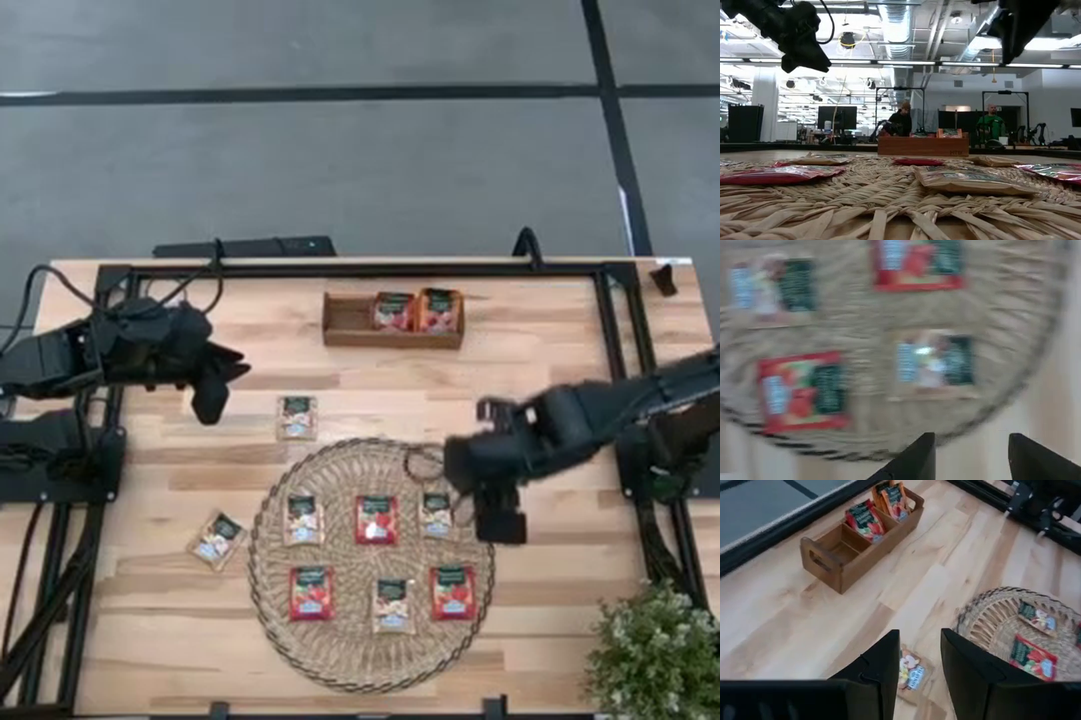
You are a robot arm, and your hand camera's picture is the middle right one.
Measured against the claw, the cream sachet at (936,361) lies left.
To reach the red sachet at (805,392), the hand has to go left.
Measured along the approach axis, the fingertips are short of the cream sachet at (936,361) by 14.5 cm.
